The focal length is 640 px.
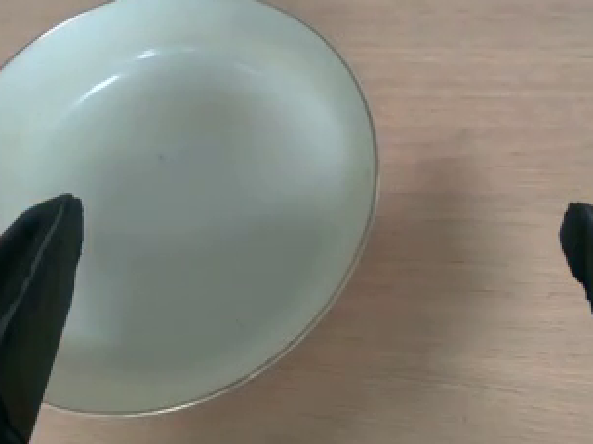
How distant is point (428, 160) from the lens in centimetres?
21.9

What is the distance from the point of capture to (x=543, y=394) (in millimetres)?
179

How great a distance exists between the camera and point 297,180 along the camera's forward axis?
223 millimetres

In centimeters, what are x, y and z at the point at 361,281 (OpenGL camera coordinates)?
(2.1, -1.9, -20.7)

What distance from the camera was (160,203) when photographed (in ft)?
0.754

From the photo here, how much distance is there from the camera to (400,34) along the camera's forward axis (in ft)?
0.787

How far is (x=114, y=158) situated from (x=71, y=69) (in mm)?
38

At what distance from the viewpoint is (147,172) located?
0.771ft

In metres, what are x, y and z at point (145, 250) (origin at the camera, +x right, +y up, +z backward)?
(-0.053, -0.010, -0.223)

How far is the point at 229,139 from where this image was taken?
0.767ft

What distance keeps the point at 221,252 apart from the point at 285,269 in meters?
0.024

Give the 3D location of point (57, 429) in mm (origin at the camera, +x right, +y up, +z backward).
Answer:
(-77, -67, -201)

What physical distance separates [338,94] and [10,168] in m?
0.123

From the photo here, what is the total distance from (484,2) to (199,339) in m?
0.159

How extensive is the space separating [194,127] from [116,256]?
5.5 cm

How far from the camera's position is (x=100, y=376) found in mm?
195

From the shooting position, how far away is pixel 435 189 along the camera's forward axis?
8.44 inches

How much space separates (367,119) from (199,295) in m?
0.080
